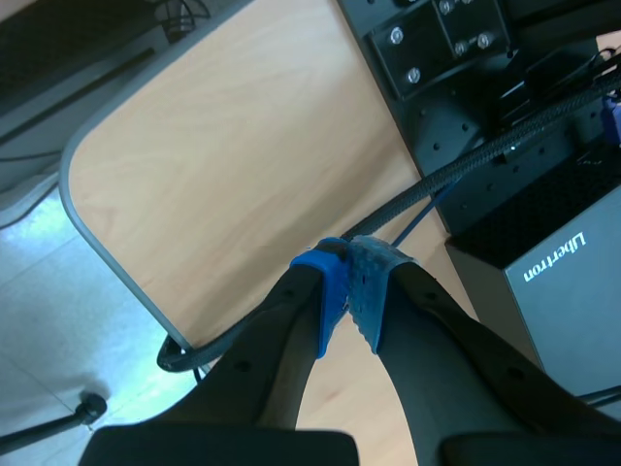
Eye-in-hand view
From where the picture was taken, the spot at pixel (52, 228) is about 0.992 m away.
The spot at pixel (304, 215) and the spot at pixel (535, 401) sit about 0.253 m from each other.
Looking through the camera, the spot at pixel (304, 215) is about 0.305 m away.
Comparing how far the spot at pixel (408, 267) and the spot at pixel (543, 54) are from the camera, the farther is the spot at pixel (543, 54).
